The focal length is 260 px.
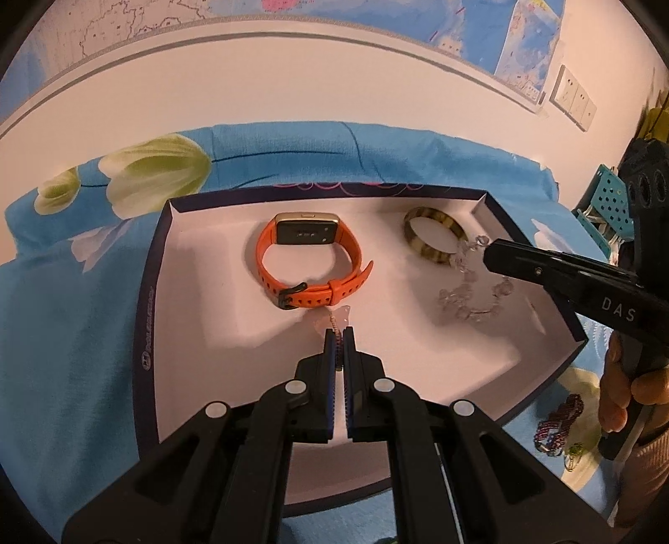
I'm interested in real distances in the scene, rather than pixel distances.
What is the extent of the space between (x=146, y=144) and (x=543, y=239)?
1.547 feet

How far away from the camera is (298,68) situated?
0.183 metres

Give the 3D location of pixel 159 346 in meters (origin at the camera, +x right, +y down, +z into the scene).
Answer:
(-0.091, 0.039, 0.106)

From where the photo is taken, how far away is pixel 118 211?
19.0 cm

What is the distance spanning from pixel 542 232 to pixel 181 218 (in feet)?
1.349

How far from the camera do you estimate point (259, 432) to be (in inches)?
2.24

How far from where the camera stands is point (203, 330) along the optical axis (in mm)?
127

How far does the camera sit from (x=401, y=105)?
243mm

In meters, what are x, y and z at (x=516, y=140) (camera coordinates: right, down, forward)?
(0.312, -0.224, 0.324)

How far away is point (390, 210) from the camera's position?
0.215 metres

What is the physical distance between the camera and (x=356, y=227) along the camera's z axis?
0.197 m

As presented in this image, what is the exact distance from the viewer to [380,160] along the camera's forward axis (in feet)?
0.857

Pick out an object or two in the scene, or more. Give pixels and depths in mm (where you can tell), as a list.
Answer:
- orange watch (312, 268): 167 mm
- clear crystal bead bracelet (468, 293)
- thin chain (333, 321)
- teal perforated basket (606, 201)
- dark beaded bracelet (560, 423)
- striped brown bangle (433, 239)

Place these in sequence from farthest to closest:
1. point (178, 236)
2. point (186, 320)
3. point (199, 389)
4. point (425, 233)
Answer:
point (425, 233)
point (178, 236)
point (186, 320)
point (199, 389)

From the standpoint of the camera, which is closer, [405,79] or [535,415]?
[535,415]

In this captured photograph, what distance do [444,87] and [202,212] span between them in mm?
297

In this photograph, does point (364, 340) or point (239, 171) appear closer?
point (364, 340)

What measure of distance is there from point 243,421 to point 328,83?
0.884ft
